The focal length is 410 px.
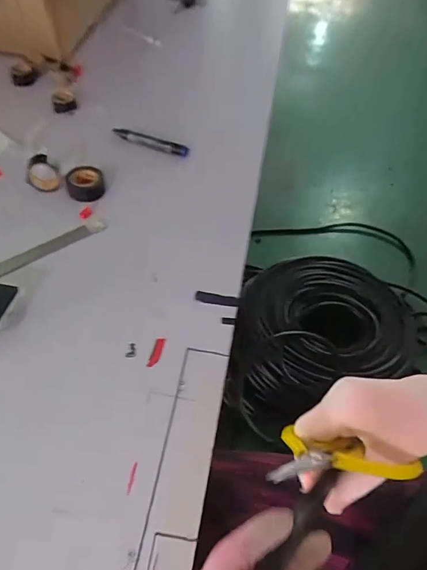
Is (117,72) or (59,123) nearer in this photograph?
(59,123)

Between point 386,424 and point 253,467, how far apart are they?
0.593 ft

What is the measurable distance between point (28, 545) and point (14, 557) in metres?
0.021

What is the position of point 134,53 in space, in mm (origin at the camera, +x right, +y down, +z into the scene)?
(-172, -458, 1033)

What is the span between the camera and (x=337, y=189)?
195.1 centimetres

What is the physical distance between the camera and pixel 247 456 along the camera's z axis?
0.439m

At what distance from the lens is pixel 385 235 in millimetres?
1818

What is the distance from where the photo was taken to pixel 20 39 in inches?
34.83

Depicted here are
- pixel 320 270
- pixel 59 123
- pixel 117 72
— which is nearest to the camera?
pixel 59 123

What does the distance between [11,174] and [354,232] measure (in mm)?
1469

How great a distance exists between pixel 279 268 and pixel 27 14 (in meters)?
0.780

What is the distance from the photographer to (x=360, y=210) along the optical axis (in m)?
1.823

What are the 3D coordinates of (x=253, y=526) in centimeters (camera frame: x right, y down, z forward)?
(2.3, 13.6, 20.2)

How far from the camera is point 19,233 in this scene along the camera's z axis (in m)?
0.545

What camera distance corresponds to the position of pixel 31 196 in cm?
59.3

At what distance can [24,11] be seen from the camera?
2.720 ft

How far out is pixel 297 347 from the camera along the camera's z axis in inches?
40.95

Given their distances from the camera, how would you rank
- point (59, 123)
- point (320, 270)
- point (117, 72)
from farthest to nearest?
1. point (320, 270)
2. point (117, 72)
3. point (59, 123)

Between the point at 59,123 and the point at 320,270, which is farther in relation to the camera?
the point at 320,270

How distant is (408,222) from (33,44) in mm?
1484

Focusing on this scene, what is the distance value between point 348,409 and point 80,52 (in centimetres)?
99.2

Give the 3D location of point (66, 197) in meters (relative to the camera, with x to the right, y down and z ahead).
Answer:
(-0.197, -0.101, 0.590)
